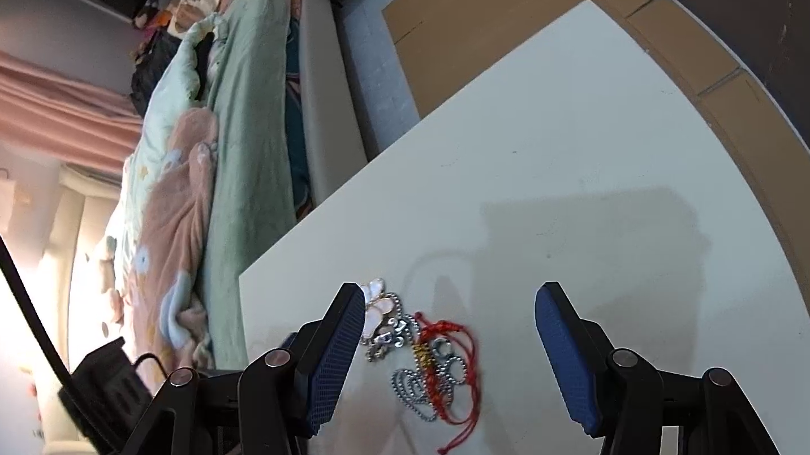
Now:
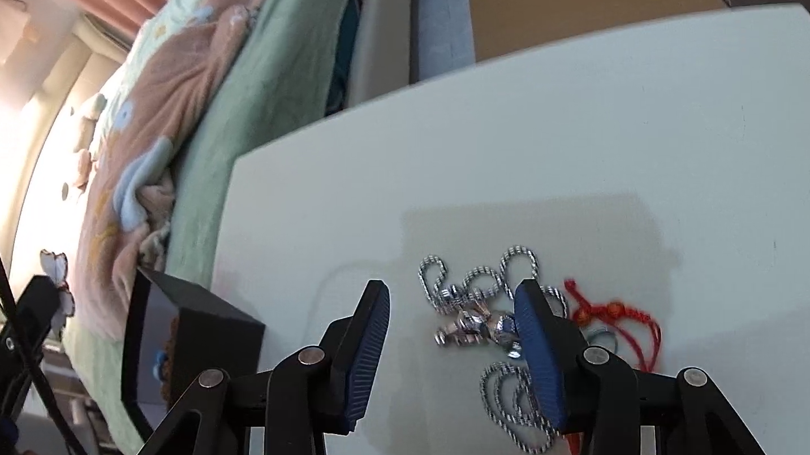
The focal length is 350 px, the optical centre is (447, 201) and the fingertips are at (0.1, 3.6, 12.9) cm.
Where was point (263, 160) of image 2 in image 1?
[260, 268]
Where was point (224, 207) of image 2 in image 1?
[241, 310]
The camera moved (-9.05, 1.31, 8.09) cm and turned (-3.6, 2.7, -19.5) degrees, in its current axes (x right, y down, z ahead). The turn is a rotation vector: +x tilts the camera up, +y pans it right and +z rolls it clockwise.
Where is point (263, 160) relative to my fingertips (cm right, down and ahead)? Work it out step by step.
Match in image 1: (260, 268)
Lens distortion: too large to triangulate
Depth ≈ 23.7 cm
Right of the camera ≈ -13.9 cm
Down from the camera ≈ -3.1 cm
Offset = (right, down, depth) - fingertips = (-13.9, -3.1, 23.7) - (0.1, 3.6, 12.9) = (-14.0, -6.7, 10.8) cm
Is that point where the fingertips would close? no
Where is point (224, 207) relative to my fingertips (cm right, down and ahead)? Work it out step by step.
Match in image 1: (241, 310)
Lens distortion: too large to triangulate
Depth ≈ 24.2 cm
Right of the camera ≈ -18.1 cm
Down from the camera ≈ 0.4 cm
Offset = (right, down, depth) - fingertips = (-18.1, 0.4, 24.2) - (0.1, 3.6, 12.9) = (-18.2, -3.2, 11.3) cm
Is that point where the fingertips would close? no
